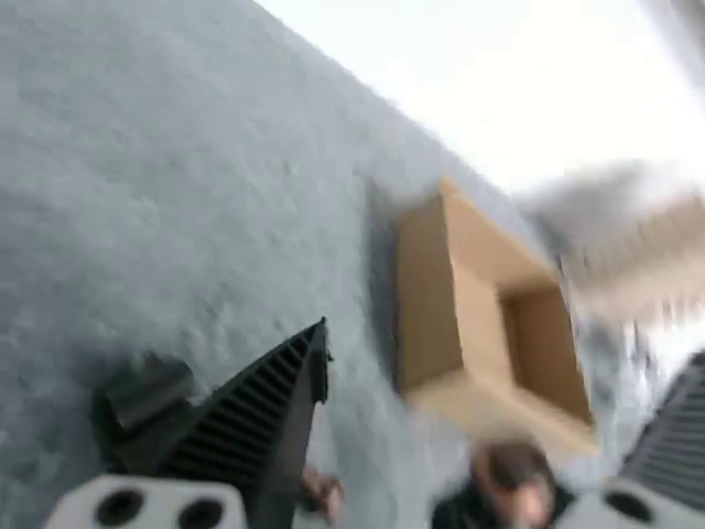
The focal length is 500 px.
1. Estimate the true distance between pixel (22, 292) and pixel (83, 233).
roughly 1.4 in
2. depth from camera for pixel (564, 451)
roughly 13.4 in
3. what depth is pixel (22, 292) at
roughly 7.3 in
4. How distant is pixel (45, 281) from pixel (190, 29)?
roughly 8.2 in
5. Please compute the straight-line distance between pixel (64, 452) and pixel (564, 451).
roughly 11.9 in
